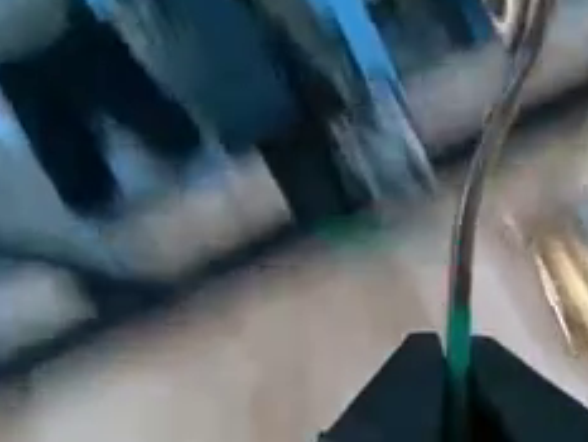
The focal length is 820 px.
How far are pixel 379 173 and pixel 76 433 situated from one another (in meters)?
0.282

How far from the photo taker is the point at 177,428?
0.526 m

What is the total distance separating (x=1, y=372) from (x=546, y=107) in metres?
0.476

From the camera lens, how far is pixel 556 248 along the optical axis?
0.485m

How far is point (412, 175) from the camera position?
0.605m

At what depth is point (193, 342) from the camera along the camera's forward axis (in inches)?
23.71

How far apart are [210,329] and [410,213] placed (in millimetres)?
168

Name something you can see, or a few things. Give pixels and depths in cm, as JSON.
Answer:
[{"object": "green handle", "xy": [458, 387], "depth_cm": 8.8}]

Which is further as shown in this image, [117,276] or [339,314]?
[117,276]

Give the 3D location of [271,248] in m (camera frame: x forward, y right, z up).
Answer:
(0.632, -0.016, -0.021)

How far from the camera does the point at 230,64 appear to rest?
1.877 feet

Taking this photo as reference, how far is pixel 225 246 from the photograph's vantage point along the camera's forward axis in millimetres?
667

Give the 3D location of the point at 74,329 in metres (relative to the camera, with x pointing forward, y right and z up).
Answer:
(0.679, -0.174, -0.087)

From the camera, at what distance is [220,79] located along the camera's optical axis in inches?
22.73

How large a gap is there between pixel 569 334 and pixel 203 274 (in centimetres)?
30.4

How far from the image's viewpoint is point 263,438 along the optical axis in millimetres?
475

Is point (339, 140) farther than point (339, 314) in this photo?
Yes

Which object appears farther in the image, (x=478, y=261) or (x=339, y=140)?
(x=339, y=140)
